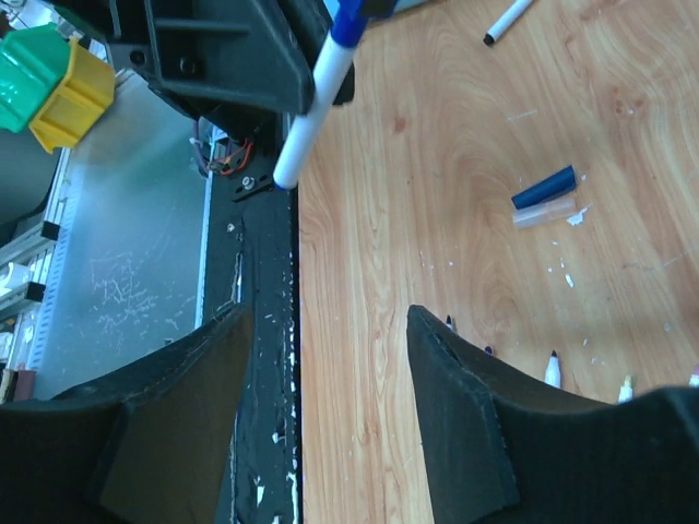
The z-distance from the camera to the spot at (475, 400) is 7.3 cm.
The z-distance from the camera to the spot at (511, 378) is 8.3 cm.
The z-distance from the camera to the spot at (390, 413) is 29.8 cm.
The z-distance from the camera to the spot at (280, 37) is 13.0 cm.
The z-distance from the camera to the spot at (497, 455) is 6.2 cm.
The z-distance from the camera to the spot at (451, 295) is 30.1 cm.
